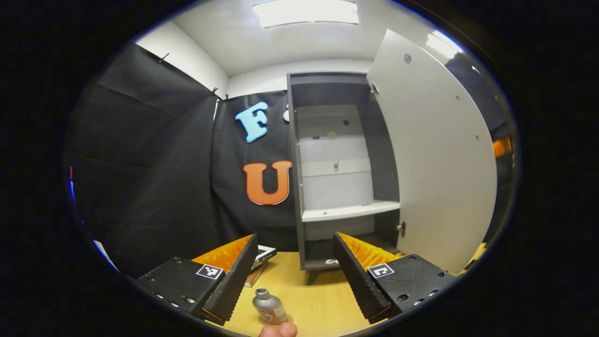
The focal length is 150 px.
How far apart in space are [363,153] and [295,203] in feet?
1.583

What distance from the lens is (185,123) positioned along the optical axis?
2.377 feet

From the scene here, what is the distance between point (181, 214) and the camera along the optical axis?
0.618 meters

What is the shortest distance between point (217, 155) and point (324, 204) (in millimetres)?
751

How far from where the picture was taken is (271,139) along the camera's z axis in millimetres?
959

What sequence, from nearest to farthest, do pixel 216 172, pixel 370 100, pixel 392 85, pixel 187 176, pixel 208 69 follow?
1. pixel 392 85
2. pixel 370 100
3. pixel 187 176
4. pixel 216 172
5. pixel 208 69

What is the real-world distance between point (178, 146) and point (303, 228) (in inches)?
33.52

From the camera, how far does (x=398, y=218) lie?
1.336 ft

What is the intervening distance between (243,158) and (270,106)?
514mm

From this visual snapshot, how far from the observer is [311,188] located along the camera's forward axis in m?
0.690

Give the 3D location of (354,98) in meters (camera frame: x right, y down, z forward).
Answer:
(0.287, -0.406, 0.644)

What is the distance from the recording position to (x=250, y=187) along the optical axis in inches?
33.81

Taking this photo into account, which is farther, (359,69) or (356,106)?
(359,69)

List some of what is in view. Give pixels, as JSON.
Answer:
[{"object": "silver metal bottle", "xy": [268, 306]}, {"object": "bright light panel", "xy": [307, 11]}, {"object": "wooden table", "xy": [323, 304]}]

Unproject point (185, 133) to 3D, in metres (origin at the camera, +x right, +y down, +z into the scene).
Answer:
(-0.708, -0.257, 0.723)

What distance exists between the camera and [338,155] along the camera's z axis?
0.705m

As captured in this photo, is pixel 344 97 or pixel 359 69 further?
pixel 359 69

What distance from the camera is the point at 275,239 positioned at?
2.584 ft
